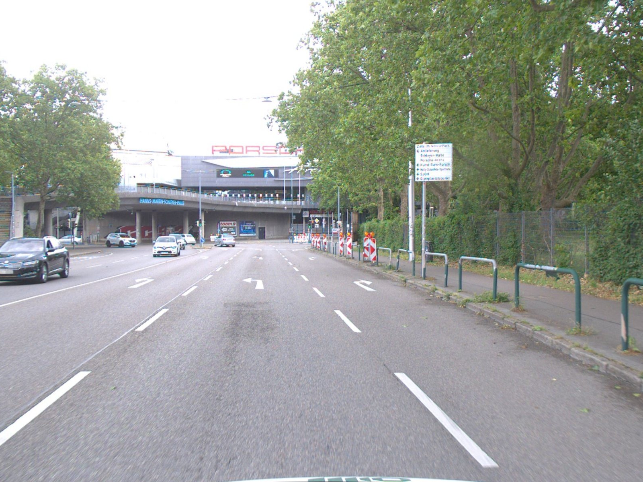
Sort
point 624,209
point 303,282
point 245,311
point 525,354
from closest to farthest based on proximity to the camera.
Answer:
point 525,354
point 245,311
point 624,209
point 303,282

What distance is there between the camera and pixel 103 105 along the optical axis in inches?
2333

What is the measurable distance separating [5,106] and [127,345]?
55689 millimetres

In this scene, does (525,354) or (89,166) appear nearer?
(525,354)

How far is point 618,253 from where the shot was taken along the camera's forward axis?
16.1 metres

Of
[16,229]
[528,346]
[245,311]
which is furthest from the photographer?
[16,229]

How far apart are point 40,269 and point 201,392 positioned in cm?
1695

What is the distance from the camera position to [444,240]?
1332 inches

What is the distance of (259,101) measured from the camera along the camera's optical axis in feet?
110

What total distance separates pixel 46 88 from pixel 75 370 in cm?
5671

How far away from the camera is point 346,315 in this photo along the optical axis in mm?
12449

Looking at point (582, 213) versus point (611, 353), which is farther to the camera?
point (582, 213)

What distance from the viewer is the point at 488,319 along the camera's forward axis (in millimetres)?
12319

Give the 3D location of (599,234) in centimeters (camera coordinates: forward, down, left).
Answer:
(1754, -16, -754)

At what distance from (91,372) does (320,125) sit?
21.6 m

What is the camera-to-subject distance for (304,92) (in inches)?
1025

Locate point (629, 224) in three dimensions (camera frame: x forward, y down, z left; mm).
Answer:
(15803, -392, -7532)

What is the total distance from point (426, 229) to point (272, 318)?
25.1 metres

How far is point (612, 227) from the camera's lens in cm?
1669

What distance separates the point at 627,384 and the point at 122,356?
18.9 ft

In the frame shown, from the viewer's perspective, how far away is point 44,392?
619cm

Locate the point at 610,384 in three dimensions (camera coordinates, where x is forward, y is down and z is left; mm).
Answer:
(6939, 1461, -3090)

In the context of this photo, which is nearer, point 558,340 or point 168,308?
point 558,340
